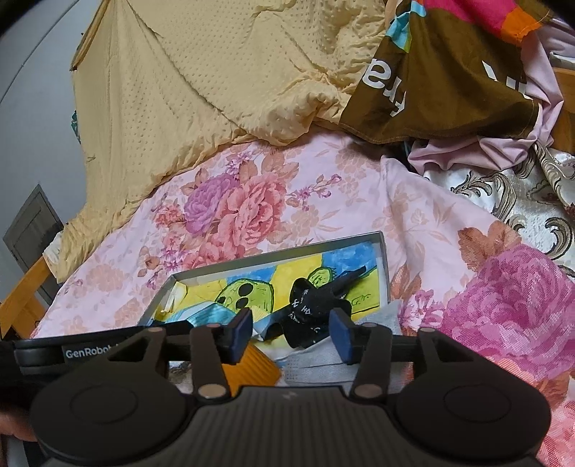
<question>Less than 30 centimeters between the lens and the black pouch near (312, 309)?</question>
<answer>Yep</answer>
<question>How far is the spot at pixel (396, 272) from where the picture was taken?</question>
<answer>About 26.4 centimeters</answer>
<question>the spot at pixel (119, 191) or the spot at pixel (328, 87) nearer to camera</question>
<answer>The spot at pixel (328, 87)</answer>
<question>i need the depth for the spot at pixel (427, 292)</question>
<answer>About 21.6 centimeters</answer>
